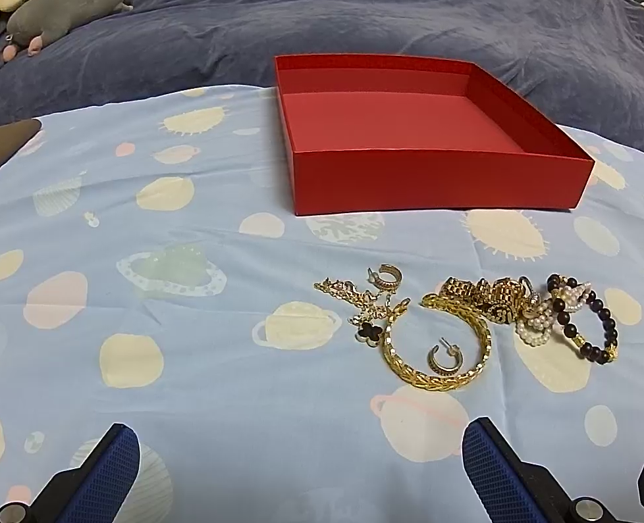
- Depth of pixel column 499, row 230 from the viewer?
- 0.277 m.
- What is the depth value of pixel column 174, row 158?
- 0.331 m.
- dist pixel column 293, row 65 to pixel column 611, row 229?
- 0.361 m.
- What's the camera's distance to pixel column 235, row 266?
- 0.238 m.
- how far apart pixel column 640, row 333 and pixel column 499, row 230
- 0.128 m.
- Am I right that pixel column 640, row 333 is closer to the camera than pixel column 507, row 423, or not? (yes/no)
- No.
